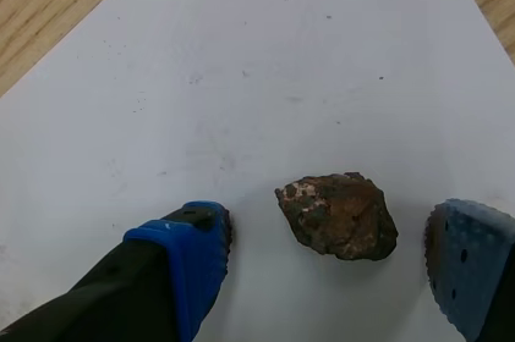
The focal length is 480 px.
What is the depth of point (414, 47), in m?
0.104
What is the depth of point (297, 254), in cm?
11.9
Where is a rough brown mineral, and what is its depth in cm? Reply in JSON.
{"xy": [338, 216], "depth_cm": 9.7}
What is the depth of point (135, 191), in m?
0.114
